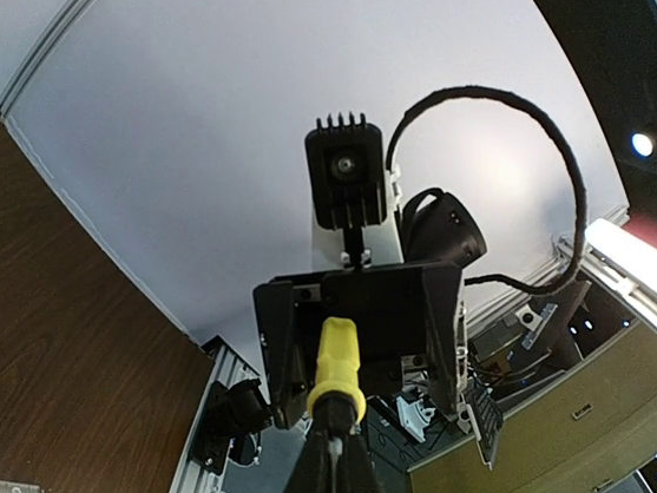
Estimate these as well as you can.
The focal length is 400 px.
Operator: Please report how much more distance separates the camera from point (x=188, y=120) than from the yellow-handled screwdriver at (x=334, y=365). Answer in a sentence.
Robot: The distance from the camera to point (x=188, y=120) exceeds that to the yellow-handled screwdriver at (x=334, y=365) by 21.2 inches.
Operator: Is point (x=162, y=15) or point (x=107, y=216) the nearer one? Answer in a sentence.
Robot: Between point (x=162, y=15) and point (x=107, y=216), the one that comes first in depth is point (x=162, y=15).
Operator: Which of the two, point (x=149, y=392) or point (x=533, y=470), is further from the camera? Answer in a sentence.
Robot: Of point (x=149, y=392) and point (x=533, y=470), the more distant from the viewpoint is point (x=533, y=470).
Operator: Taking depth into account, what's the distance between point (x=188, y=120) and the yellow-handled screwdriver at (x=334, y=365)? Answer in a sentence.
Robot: The yellow-handled screwdriver at (x=334, y=365) lies at a distance from point (x=188, y=120) of about 25.8 inches.
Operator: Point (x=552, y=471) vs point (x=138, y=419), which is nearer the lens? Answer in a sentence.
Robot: Of point (x=138, y=419) and point (x=552, y=471), the one nearer the lens is point (x=138, y=419).
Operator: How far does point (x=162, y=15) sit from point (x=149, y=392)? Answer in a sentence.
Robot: Point (x=149, y=392) and point (x=162, y=15) sit about 26.0 inches from each other.
